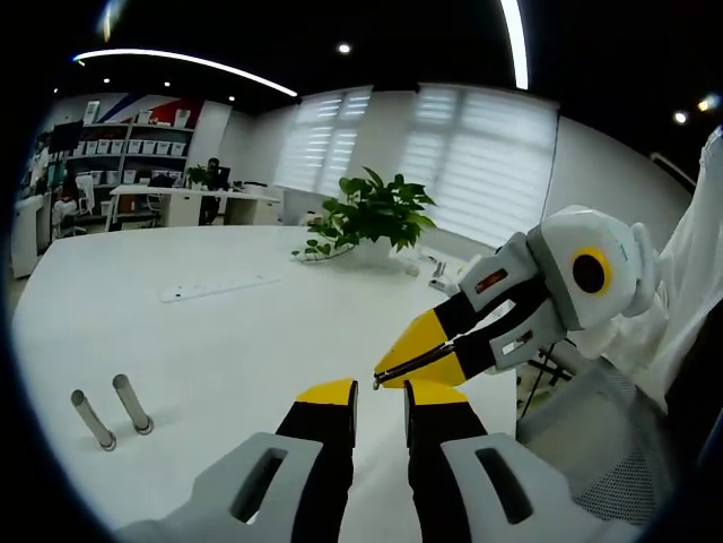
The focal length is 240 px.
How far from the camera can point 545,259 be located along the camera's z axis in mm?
124

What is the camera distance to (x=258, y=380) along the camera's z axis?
0.816ft

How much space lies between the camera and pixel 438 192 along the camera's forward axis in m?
2.30

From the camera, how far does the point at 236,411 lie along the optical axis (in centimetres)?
19.4

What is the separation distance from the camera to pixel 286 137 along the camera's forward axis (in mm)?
3410

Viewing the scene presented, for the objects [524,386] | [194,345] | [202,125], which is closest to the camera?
[194,345]

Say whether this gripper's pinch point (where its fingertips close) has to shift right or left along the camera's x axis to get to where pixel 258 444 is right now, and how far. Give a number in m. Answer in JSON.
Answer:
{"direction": "left", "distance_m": 0.039}

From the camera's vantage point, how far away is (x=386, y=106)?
2462 millimetres

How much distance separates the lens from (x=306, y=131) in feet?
10.38

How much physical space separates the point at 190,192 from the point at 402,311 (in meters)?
2.65

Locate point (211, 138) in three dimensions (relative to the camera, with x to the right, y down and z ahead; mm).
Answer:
(-3292, -2749, 3331)

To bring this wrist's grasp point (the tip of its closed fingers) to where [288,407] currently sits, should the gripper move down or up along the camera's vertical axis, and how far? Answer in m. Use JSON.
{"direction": "down", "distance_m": 0.090}

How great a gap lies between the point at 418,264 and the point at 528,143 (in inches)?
75.15

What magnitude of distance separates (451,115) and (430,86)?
0.54 metres

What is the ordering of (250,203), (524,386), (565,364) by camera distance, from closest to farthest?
1. (565,364)
2. (524,386)
3. (250,203)

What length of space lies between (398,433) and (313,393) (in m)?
0.20

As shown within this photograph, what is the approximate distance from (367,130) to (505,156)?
170.4 cm

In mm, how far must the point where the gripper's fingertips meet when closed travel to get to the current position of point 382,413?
182

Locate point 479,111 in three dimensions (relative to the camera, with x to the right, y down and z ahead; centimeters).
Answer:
(110.2, -176.6, 194.1)

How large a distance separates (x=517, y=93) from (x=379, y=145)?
180.1 cm

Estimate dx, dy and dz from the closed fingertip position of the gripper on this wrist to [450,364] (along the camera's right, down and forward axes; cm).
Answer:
(3.9, -0.8, 1.1)

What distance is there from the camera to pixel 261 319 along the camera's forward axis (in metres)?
0.38

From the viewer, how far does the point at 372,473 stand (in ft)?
0.57

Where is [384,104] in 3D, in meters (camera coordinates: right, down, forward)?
(0.101, -2.182, 2.475)

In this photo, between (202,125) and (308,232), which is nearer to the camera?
(308,232)

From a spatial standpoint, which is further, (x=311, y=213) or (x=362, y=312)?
(x=311, y=213)

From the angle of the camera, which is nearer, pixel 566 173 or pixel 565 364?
pixel 565 364
